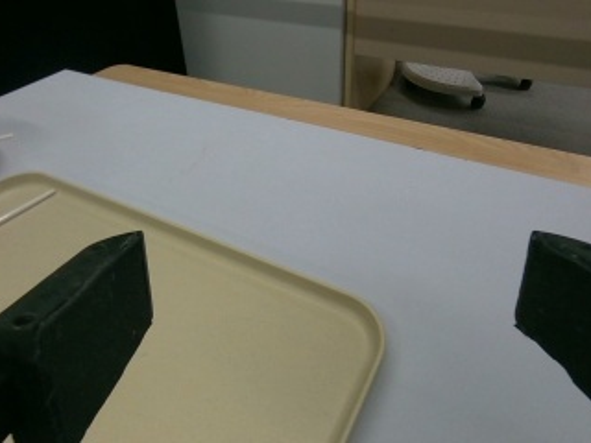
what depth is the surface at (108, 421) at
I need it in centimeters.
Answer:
Approximately 21.2 centimeters.
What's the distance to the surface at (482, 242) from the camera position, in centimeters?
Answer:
The depth is 30.4 centimeters.
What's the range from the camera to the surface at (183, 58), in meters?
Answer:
Estimated at 1.623 meters.
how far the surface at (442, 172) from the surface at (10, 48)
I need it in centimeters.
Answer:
About 121.0 centimeters.
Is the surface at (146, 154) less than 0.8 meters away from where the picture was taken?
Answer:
yes
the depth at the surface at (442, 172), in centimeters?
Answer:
37.5 centimeters, roughly.
